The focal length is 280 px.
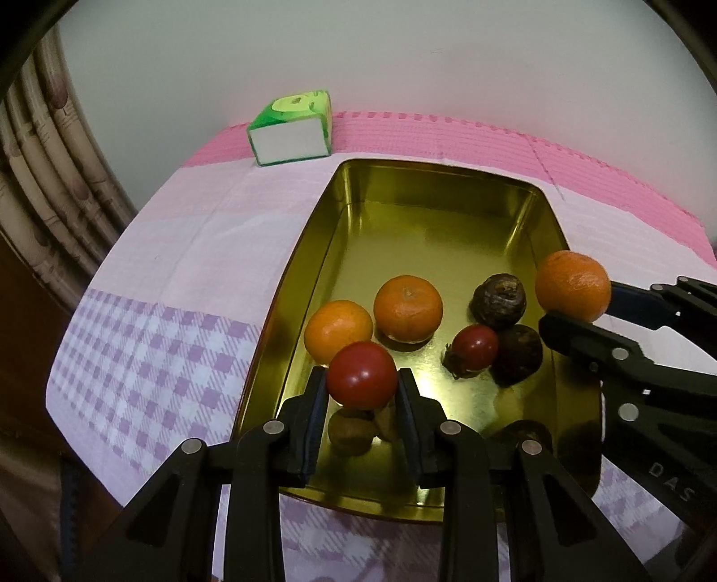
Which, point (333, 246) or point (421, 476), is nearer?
point (421, 476)

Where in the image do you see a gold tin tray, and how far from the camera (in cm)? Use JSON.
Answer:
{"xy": [314, 250], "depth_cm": 18.4}

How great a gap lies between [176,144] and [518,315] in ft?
2.446

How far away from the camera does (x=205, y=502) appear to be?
5.1 centimetres

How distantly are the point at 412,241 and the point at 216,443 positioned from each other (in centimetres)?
20.6

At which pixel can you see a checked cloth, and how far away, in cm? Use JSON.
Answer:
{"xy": [148, 340], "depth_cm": 18.3}

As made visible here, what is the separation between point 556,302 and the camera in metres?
0.101

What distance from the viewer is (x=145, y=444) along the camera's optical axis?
0.136m

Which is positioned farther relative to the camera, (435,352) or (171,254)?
(171,254)

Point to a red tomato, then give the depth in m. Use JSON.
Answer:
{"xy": [361, 375], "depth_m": 0.102}

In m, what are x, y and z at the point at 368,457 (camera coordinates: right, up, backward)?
(0.005, -0.086, -0.136)

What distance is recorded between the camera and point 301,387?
6.27 inches

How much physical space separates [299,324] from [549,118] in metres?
0.500

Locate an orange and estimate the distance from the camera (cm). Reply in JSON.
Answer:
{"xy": [573, 286], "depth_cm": 9.4}

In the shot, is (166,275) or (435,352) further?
(166,275)

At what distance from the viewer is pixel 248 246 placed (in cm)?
22.9

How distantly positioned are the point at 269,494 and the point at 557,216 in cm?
33.1

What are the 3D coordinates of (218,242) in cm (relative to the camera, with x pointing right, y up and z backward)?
(-13.7, 5.9, -23.7)

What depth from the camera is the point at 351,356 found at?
0.107 meters

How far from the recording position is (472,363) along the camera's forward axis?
14.3cm

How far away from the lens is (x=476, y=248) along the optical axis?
21.0cm

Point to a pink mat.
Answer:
(582, 175)
